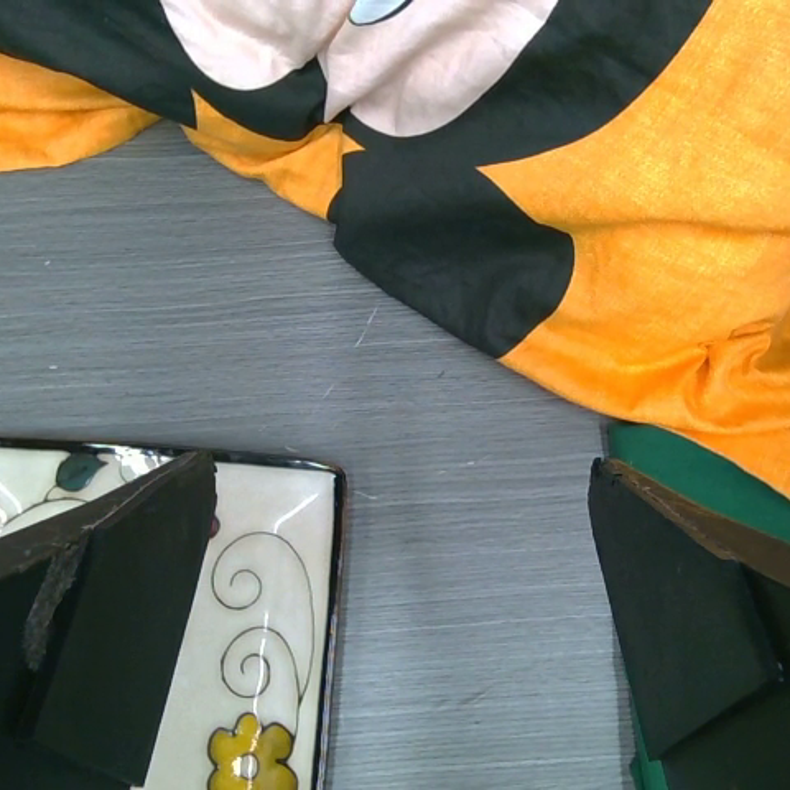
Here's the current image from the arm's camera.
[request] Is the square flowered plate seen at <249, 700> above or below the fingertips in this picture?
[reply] below
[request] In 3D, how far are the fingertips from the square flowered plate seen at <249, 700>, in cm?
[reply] 22.6 cm
